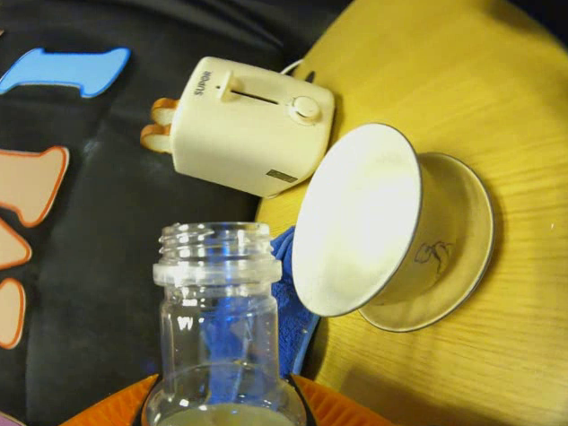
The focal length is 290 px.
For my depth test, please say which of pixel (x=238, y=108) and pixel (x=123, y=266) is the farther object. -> Pixel (x=123, y=266) is the farther one.
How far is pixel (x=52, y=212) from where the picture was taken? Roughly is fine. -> I'd estimate 32 cm.
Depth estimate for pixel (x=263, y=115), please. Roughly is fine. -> 24 cm.
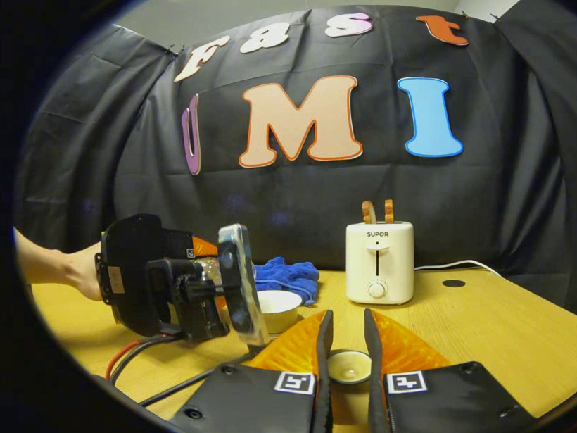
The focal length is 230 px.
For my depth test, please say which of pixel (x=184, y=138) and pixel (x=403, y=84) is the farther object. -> Pixel (x=184, y=138) is the farther one.
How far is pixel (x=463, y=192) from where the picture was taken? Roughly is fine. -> I'd estimate 45 cm.
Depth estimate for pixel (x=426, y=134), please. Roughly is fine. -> 49 cm.
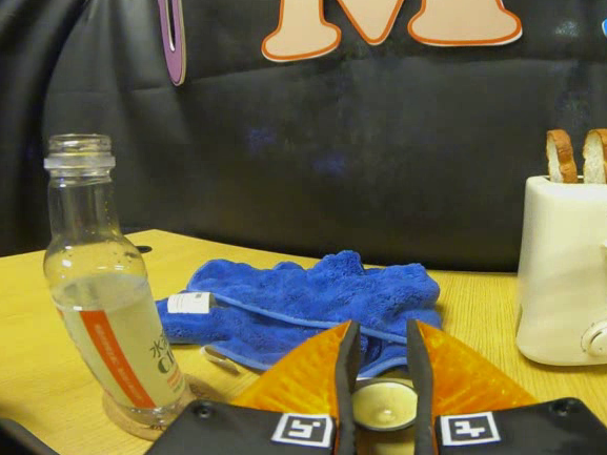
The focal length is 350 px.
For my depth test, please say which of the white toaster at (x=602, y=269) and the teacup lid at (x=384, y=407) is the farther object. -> The white toaster is the farther one.
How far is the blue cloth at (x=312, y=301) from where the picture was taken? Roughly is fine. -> I'd estimate 29 cm.
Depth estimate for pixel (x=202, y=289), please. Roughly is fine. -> 38 cm.
